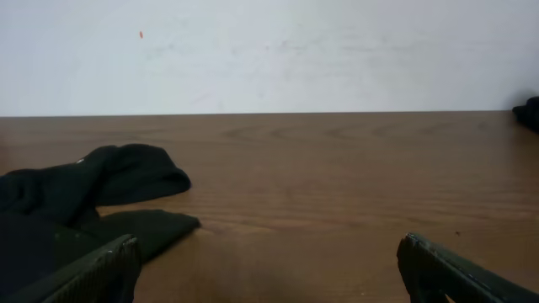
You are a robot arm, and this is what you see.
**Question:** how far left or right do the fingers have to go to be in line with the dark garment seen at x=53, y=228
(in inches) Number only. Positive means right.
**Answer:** -7.8

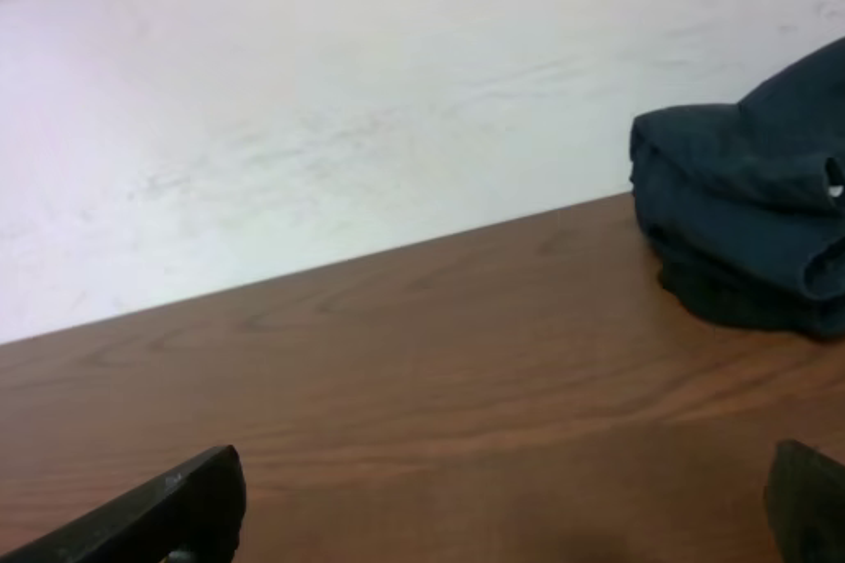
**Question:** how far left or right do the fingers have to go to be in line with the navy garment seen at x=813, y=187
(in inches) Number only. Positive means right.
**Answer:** 6.8

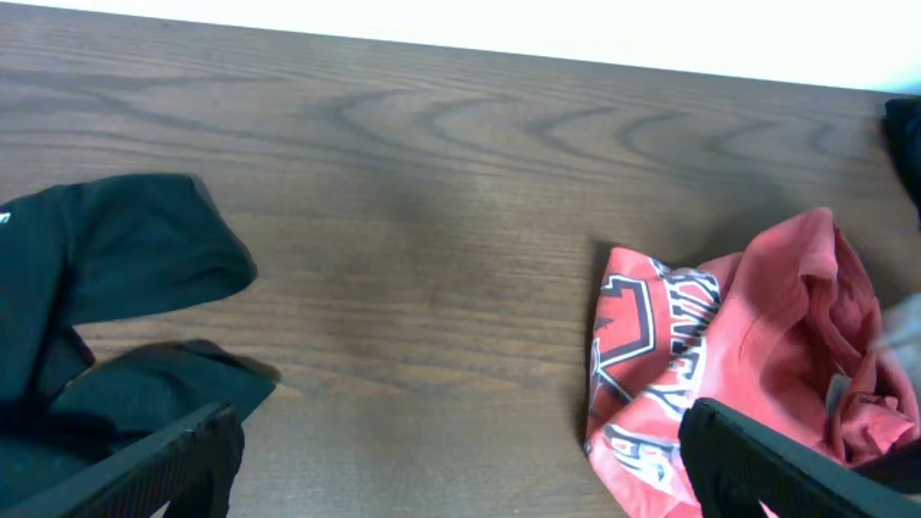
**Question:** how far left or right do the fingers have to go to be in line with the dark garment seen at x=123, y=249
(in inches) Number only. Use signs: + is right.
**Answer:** -9.4

